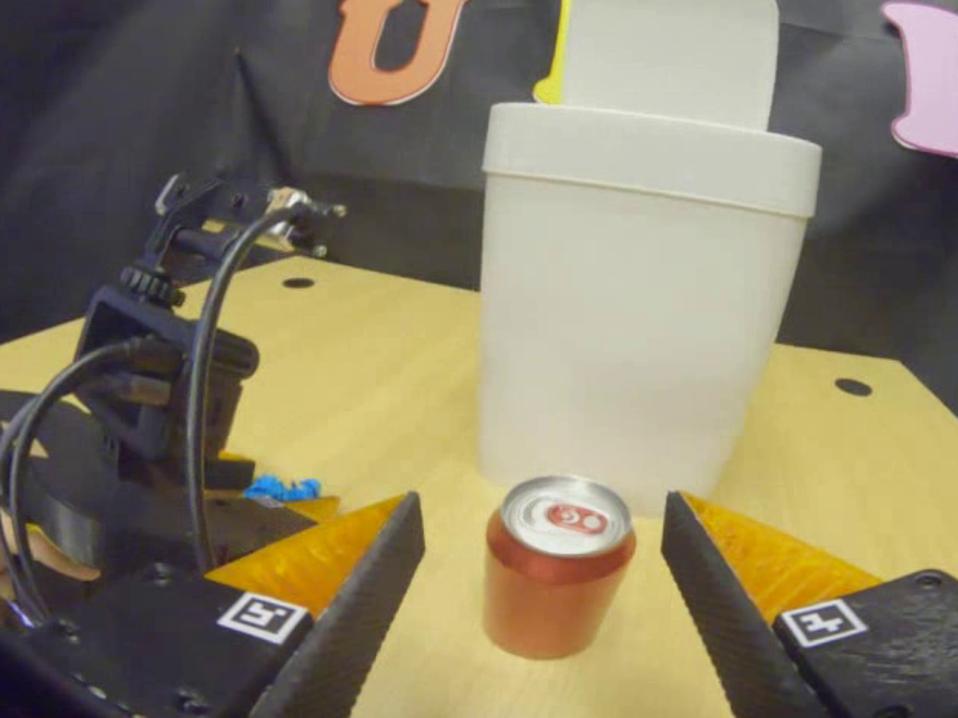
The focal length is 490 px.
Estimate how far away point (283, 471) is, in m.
0.313
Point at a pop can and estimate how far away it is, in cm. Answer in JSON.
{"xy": [558, 565], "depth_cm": 16.0}
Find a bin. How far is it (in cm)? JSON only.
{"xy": [640, 299], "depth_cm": 27.6}
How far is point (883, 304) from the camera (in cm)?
64.6
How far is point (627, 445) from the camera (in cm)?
31.5
